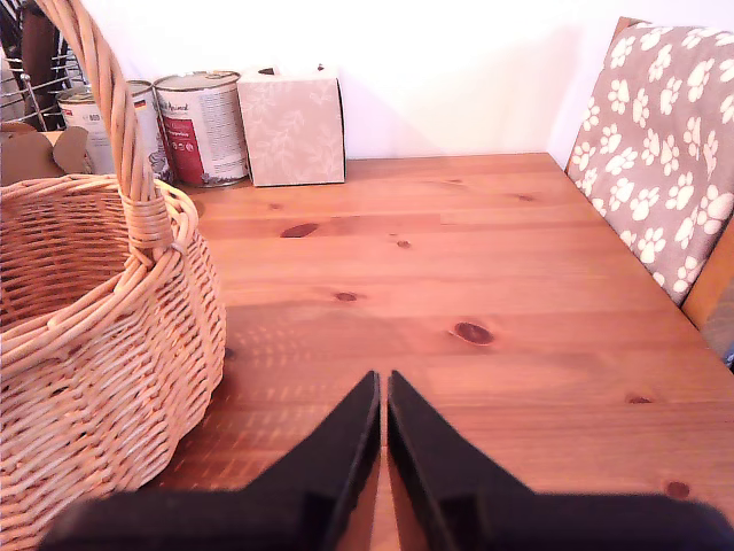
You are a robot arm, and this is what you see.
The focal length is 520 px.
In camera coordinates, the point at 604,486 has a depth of 26 centimetres.
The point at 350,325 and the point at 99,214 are 19 centimetres apart.
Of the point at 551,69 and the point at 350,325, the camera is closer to the point at 350,325.
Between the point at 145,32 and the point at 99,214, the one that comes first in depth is the point at 99,214.
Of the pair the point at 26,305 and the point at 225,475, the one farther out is the point at 26,305.
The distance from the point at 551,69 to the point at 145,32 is 51 centimetres.
